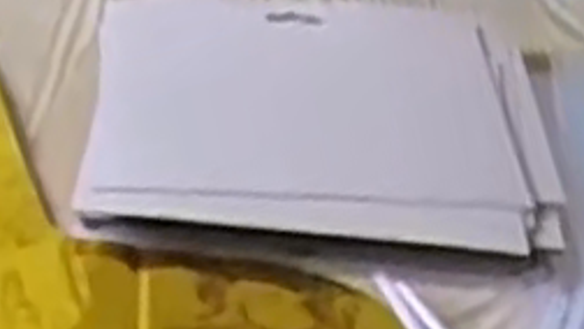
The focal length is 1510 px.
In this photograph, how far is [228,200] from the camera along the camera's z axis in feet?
2.216

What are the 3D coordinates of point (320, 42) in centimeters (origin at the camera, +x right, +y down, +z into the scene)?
(1.5, -6.2, 77.9)

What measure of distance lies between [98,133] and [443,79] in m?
0.181

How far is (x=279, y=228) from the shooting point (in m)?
0.666

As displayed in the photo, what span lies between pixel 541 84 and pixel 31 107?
259 millimetres

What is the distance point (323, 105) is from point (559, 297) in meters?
0.163

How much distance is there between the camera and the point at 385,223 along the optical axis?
0.670 meters

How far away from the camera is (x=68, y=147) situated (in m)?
0.707

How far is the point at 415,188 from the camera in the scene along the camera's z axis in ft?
2.271

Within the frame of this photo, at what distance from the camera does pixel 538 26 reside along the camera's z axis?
0.847 meters

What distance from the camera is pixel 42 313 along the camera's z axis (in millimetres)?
597

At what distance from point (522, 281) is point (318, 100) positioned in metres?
0.152

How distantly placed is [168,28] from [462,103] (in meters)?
0.156

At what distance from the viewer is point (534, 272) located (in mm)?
647

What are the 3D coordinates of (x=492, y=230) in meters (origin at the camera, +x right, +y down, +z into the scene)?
(0.087, 0.029, 0.661)

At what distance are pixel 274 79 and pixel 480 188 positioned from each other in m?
0.125

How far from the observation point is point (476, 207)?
67.7 centimetres

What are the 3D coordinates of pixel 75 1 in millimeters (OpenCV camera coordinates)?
(-120, -90, 833)
